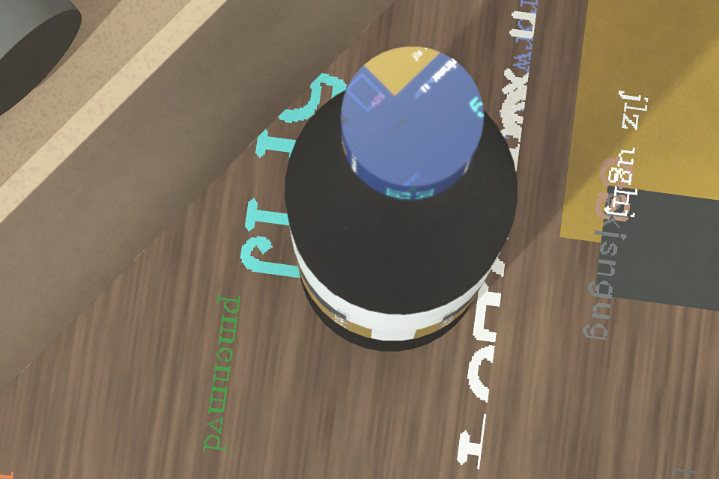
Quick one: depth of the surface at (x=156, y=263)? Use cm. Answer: 64.3 centimeters
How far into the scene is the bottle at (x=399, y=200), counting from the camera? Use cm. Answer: 43.5 centimeters
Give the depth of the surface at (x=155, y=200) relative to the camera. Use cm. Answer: 59.6 centimeters
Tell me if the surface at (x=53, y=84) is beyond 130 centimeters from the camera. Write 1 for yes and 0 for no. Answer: 0
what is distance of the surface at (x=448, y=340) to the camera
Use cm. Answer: 63.9 centimeters
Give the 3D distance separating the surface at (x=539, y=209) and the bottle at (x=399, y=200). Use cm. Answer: 21.6 centimeters
